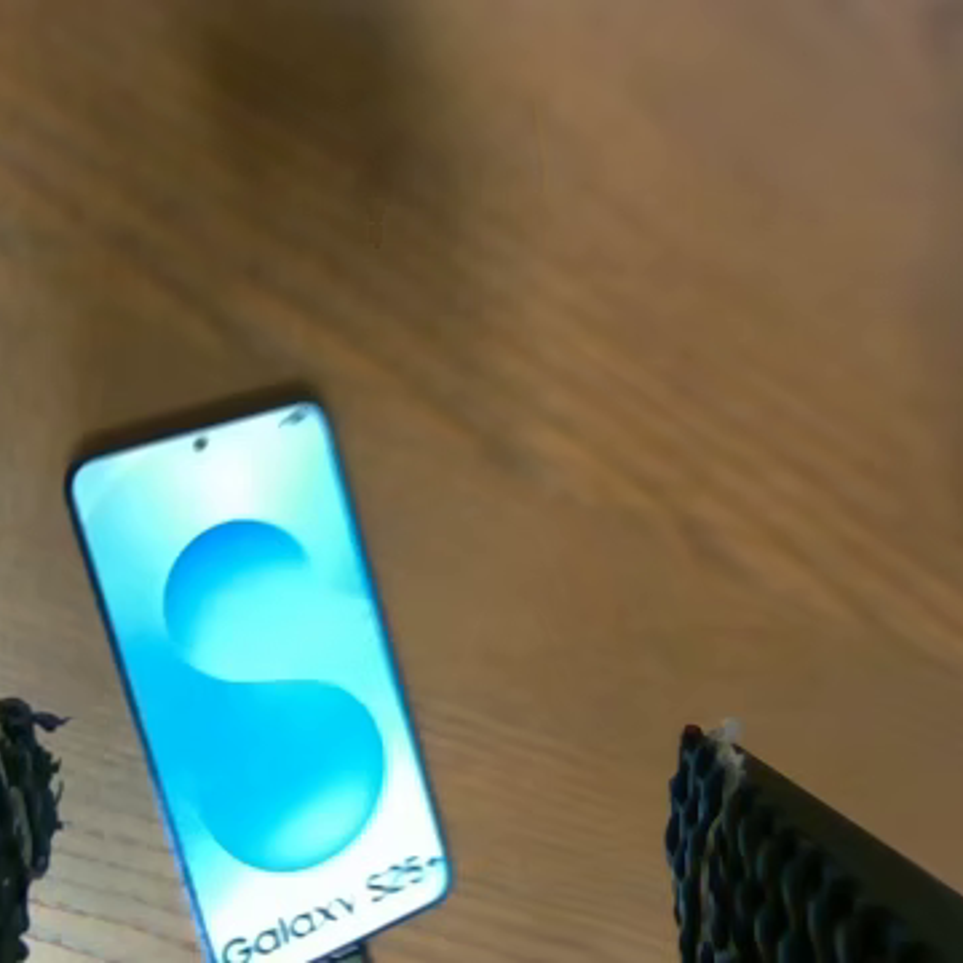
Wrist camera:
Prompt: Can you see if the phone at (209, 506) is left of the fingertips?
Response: yep

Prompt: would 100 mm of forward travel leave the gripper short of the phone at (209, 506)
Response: yep

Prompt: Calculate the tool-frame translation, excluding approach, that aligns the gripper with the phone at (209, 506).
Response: left: 43 mm; down: 38 mm

